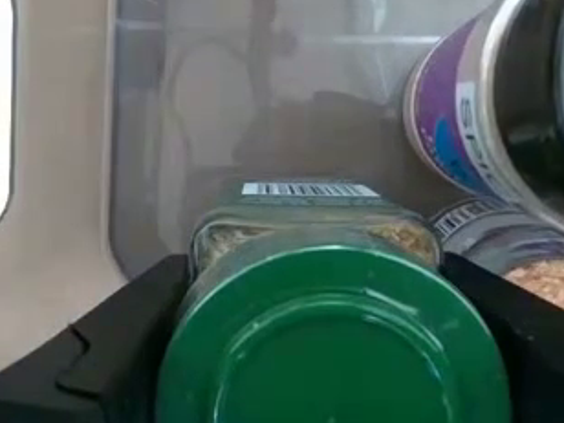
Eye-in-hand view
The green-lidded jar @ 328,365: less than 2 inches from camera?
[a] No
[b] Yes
a
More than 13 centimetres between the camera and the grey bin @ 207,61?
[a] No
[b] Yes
b
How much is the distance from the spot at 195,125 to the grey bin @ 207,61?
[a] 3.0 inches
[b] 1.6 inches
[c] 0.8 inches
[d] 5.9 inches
c
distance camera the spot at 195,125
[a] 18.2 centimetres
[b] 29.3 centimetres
a
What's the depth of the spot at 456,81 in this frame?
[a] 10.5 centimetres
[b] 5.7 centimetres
a
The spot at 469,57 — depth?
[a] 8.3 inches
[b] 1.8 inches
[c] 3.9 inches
c
